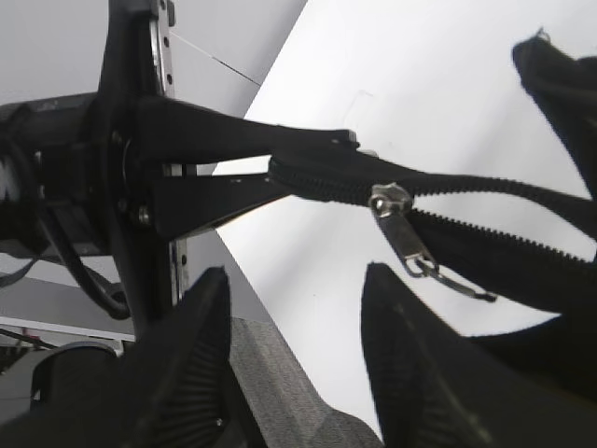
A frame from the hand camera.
Input: Looking at the wrist camera feed, what's the up/down separation between the zipper at (396,219) and the gripper's pointing line? Tell me briefly.
Output: Should be 2 cm up.
Input: how much left or right till im lined up with the zipper at (396,219)
Answer in a sentence.
Output: It comes to 3 cm to the right.
Input: The zipper at (396,219): still ahead of the fingertips after they advance 3 cm in the direction they face? Yes or no?
Output: No
